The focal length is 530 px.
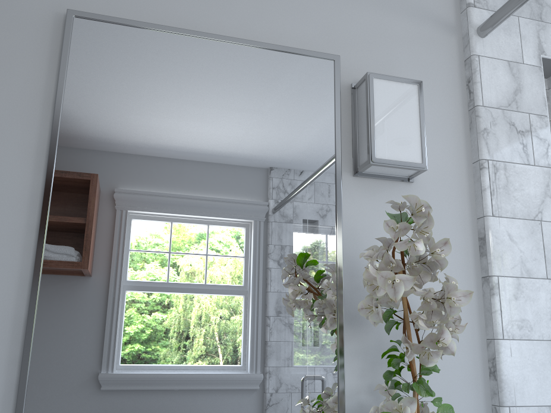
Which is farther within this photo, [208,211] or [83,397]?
[208,211]

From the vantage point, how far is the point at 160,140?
1236 mm

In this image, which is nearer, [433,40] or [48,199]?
[48,199]

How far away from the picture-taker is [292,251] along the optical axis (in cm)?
126

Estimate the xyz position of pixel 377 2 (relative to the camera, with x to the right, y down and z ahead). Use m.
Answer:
(0.30, -0.60, 1.55)

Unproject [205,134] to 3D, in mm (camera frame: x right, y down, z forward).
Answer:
(-168, -173, 1272)

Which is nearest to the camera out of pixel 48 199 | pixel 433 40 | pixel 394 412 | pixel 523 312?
pixel 394 412

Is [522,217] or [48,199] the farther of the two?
[522,217]

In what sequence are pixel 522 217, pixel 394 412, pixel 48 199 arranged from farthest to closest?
pixel 522 217 → pixel 48 199 → pixel 394 412

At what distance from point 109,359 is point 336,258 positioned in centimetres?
56

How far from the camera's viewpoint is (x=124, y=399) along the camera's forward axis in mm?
1082

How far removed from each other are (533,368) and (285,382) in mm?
3399

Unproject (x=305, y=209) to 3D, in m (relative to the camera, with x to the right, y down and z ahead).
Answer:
(0.07, 0.01, 1.30)

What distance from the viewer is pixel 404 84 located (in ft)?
4.57

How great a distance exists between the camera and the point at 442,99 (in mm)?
1525

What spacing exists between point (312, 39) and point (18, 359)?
1.06m

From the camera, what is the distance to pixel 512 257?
4459 mm

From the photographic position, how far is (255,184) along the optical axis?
1.28 m

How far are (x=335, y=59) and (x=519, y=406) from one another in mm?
3410

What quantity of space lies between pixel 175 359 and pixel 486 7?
1351 mm

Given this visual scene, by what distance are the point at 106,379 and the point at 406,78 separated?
43.5 inches

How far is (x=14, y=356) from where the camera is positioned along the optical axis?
1.07 m

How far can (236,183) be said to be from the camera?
1.26m
